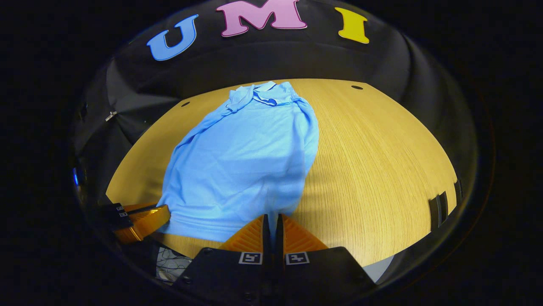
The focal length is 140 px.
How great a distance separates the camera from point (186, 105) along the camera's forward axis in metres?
0.547

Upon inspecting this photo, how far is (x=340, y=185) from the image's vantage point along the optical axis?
16.1cm

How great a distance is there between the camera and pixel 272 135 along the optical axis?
0.249 m

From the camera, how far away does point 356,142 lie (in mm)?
210

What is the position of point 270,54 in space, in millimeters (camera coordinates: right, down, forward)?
(-9, -507, 434)

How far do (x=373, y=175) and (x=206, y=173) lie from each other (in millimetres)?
259

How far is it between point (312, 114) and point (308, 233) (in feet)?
0.834

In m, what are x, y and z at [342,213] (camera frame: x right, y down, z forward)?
(0.083, 0.078, 0.134)

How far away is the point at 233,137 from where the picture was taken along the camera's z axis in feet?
0.857

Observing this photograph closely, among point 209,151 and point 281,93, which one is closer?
point 209,151

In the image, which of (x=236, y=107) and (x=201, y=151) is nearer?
(x=201, y=151)

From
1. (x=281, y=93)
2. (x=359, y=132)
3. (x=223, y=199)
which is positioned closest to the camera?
(x=223, y=199)

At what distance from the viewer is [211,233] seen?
13.3 cm

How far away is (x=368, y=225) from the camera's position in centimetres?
11.3

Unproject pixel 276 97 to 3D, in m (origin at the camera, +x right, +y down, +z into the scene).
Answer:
(0.011, -0.194, 0.364)

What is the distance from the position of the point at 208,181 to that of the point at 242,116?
20.6 centimetres

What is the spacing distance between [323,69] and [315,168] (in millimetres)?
604

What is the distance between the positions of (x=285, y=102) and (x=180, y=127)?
1.113 feet

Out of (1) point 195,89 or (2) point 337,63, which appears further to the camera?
(1) point 195,89

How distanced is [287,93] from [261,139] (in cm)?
25.5

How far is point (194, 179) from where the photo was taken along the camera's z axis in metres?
0.193

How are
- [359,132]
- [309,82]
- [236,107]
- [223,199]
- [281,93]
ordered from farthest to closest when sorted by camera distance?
[309,82] > [281,93] > [236,107] > [359,132] > [223,199]

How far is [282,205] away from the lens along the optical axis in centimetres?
14.9
